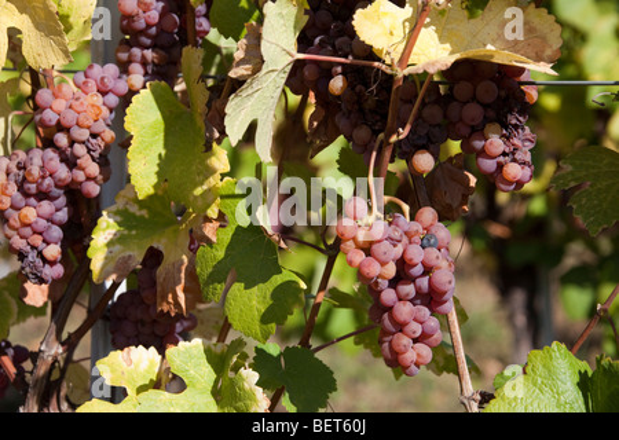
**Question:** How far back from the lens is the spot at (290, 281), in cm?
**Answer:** About 77.0 cm from the camera.

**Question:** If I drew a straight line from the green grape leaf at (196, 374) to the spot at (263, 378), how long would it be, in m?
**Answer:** Around 0.045 m, point to point.

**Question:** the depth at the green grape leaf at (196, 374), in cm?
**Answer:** It's about 76.1 cm away.

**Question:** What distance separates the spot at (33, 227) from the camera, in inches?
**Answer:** Depth: 31.5 in.

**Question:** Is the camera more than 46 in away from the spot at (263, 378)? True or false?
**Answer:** False.

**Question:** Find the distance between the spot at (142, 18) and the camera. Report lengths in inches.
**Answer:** That's 32.0 in.

